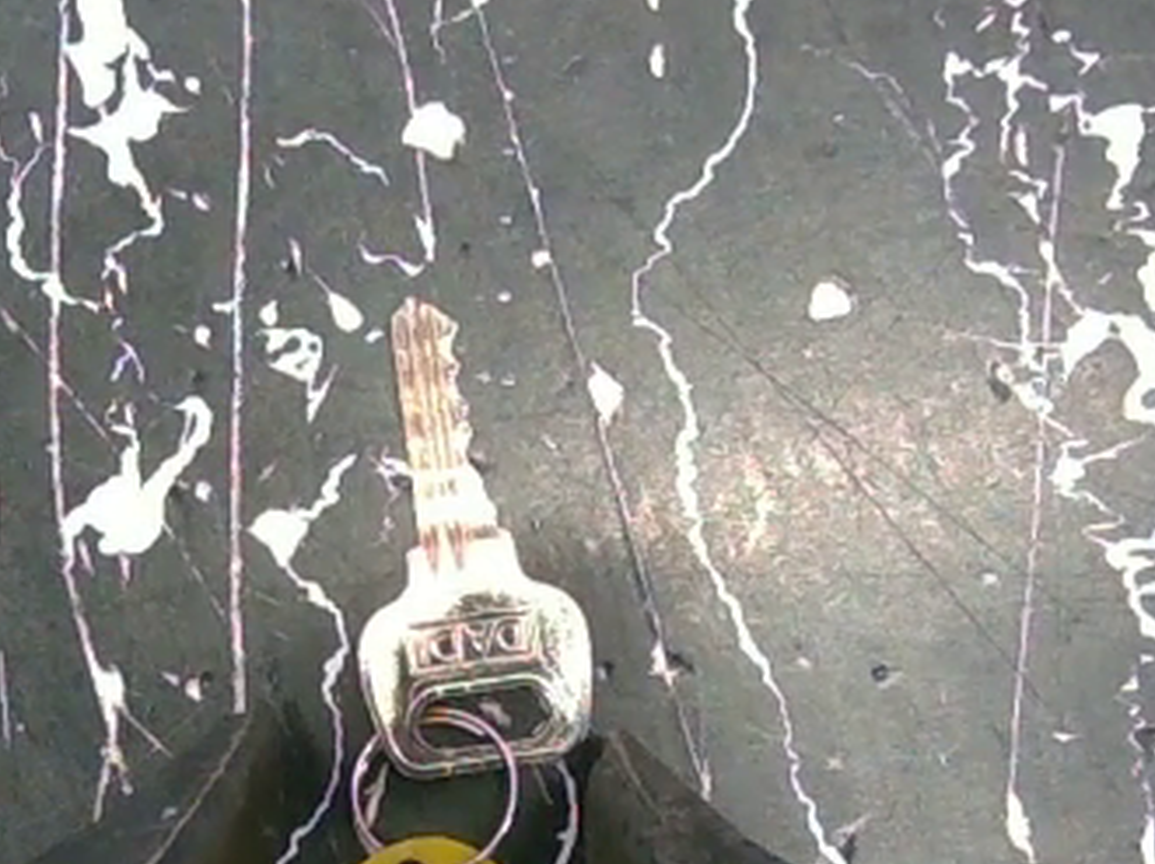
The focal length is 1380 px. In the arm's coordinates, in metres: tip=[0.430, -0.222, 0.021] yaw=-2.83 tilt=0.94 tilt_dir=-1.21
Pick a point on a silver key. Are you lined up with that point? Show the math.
Silver key: pixel (481, 634)
Where the gripper would land if lowered straight down: (429, 762)
Error right in the picture: about 0.006 m
Error up in the picture: about 0.015 m
Picture right, in the arm's axes = (cos(yaw), sin(yaw)) = (cos(-2.83), sin(-2.83)) = (-0.952, -0.307)
Picture up, in the arm's axes = (-sin(yaw), cos(yaw)) = (0.307, -0.952)
Move = error right * picture right + error up * picture up = 0.006 * (-0.952, -0.307) + 0.015 * (0.307, -0.952) = (-0.001, -0.016) m
Goal = tip + move = (0.430, -0.222) + (-0.001, -0.016) = (0.429, -0.238) m
Distance to move = sqrt((-0.001)^2 + (-0.016)^2) = 0.016 m
Lined up (within 0.02 m)? 0.016 < 0.02, so yes
